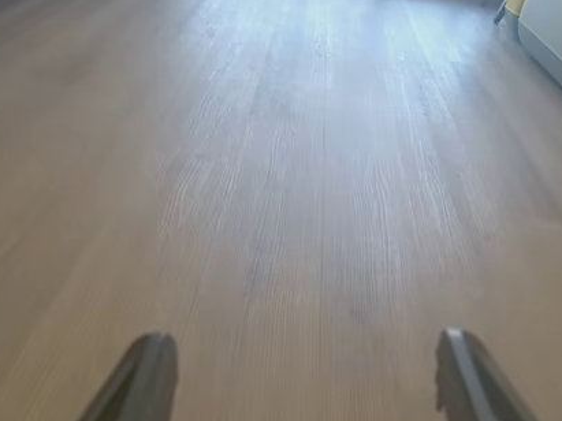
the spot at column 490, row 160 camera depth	156.9 cm
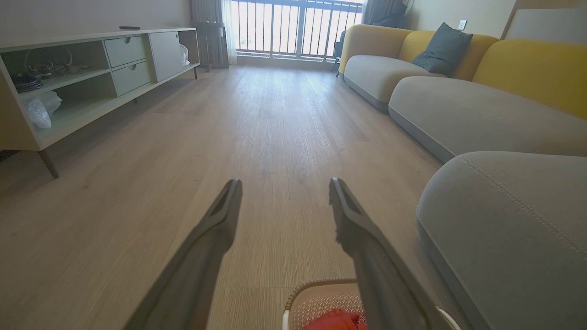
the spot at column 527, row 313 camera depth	35.9 cm
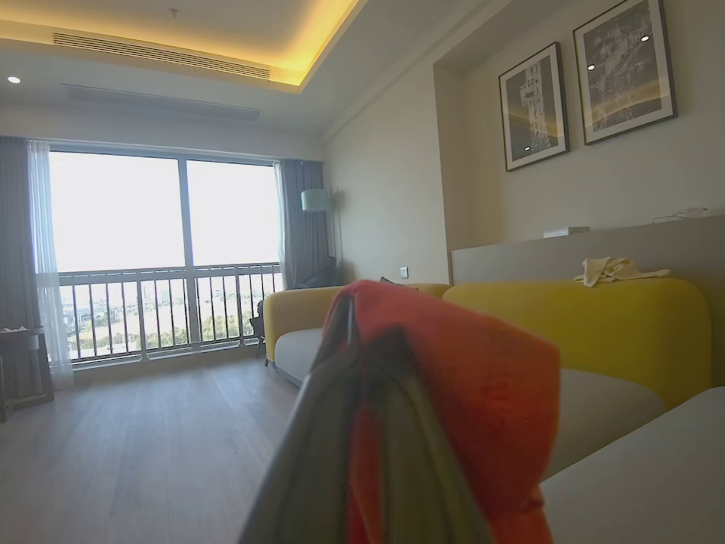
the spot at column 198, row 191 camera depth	342.1 cm
